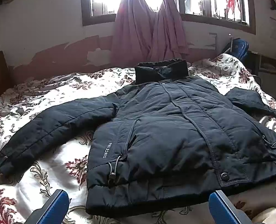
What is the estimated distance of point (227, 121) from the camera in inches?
13.53

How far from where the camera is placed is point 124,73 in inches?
44.28

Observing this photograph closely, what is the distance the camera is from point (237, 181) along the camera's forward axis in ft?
0.69

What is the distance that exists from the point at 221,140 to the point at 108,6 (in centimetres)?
157.2

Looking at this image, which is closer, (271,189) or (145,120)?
(271,189)

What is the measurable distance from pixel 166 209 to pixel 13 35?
1.91 metres

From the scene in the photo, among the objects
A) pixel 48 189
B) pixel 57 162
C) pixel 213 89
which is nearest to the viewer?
pixel 48 189

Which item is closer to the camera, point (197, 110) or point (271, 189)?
point (271, 189)

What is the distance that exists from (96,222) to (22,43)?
69.48 inches

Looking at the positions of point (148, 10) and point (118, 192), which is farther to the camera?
point (148, 10)

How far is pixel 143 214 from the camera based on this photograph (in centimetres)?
22.2

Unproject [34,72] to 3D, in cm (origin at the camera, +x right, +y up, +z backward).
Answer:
(-100.3, 43.3, -140.9)

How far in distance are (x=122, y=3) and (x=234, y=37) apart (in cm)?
113.6

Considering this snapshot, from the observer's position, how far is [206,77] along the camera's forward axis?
3.786 feet

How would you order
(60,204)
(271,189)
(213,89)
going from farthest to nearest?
(213,89)
(271,189)
(60,204)

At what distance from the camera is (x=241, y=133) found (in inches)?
11.66

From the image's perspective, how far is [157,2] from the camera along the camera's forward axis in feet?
4.37

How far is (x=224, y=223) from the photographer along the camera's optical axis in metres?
0.07

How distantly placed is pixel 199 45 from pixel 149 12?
55.8cm

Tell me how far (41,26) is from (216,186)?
1764 millimetres

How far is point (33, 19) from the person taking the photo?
1.24 metres

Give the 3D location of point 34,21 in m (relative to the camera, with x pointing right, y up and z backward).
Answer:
(-0.982, 0.939, -1.242)

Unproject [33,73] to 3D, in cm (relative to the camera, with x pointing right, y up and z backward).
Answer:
(-101.8, 41.6, -141.2)
